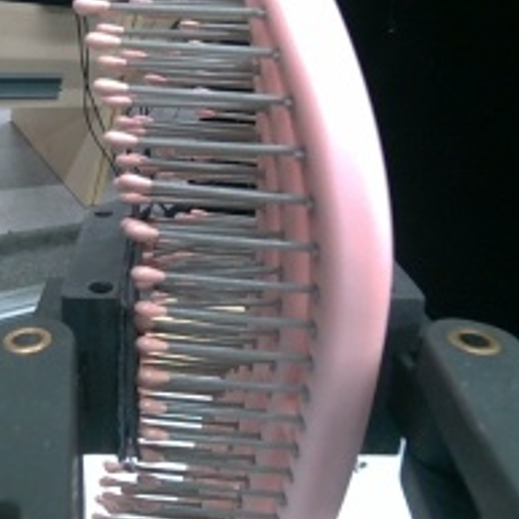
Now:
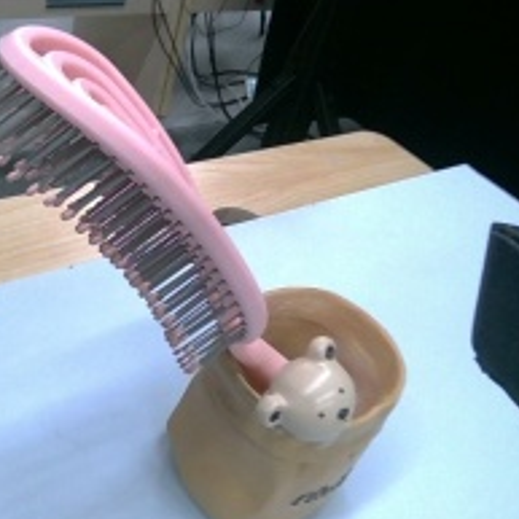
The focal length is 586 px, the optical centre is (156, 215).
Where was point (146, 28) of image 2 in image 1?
[78, 120]
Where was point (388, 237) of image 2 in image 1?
hidden
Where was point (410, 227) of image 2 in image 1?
hidden
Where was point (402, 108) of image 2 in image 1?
hidden
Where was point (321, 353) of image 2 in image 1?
out of view
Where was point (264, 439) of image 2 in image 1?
out of view
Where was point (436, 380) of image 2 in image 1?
out of view
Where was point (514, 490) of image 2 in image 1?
out of view
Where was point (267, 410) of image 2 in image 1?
out of view
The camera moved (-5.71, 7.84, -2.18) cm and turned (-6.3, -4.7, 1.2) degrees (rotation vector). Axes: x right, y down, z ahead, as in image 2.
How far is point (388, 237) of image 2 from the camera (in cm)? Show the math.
Match in image 1: hidden, so can't triangulate
Depth by eye ≈ 43.2 cm
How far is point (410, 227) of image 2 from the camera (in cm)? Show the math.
Match in image 1: hidden, so can't triangulate
Depth by eye ≈ 44.8 cm
